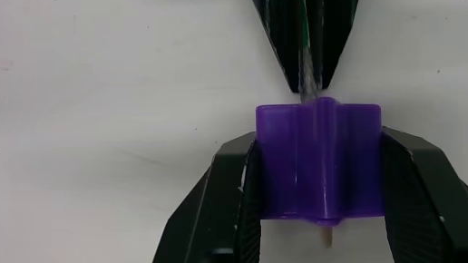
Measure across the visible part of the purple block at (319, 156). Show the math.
True size ~ 2.8 cm
Edge pixels: (317, 99), (322, 224)
Size in the image = sqrt((322 - 317)**2 + (224 - 99)**2) = 125 px
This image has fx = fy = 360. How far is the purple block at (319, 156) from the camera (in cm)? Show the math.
Depth = focal length * true size / size in the image = 360 * 2.8 / 125 = 8.1 cm
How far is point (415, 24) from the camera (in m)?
0.114
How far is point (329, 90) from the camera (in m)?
0.108
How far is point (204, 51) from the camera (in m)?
0.110
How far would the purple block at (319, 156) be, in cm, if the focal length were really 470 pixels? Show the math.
Depth = focal length * true size / size in the image = 470 * 2.8 / 125 = 10.5 cm
